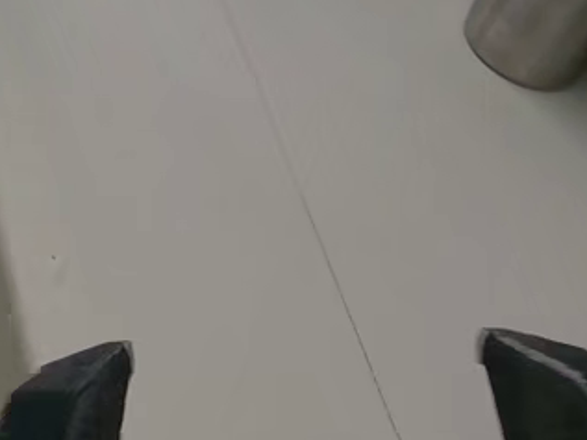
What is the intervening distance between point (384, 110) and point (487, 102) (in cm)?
6.6

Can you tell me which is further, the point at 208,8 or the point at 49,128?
the point at 208,8

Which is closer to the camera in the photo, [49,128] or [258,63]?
[49,128]

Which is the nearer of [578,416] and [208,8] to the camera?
[578,416]

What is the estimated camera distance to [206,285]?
0.253 metres

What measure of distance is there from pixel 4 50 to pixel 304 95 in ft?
0.424

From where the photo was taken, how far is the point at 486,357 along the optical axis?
0.105m

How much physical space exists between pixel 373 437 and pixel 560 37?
235 mm

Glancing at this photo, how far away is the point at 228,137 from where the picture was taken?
30.2 centimetres

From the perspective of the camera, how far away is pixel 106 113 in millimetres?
287

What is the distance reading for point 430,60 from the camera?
0.390 m

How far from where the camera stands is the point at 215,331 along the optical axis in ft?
0.797

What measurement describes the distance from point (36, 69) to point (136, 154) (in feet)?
0.183

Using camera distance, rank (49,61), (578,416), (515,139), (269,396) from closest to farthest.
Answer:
(578,416), (269,396), (49,61), (515,139)

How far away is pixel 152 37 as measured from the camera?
32.6 cm

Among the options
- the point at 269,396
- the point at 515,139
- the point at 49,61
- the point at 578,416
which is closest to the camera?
the point at 578,416

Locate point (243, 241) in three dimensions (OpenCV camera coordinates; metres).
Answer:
(-0.019, 0.008, 0.271)

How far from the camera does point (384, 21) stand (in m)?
0.398

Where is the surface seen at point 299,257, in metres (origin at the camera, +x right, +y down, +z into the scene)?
(0.002, 0.015, 0.276)

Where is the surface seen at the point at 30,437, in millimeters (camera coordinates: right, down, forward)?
(-26, 21, 69)

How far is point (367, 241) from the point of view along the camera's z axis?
0.959ft

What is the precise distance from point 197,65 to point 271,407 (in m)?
0.162

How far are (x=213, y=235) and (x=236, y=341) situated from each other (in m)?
0.044
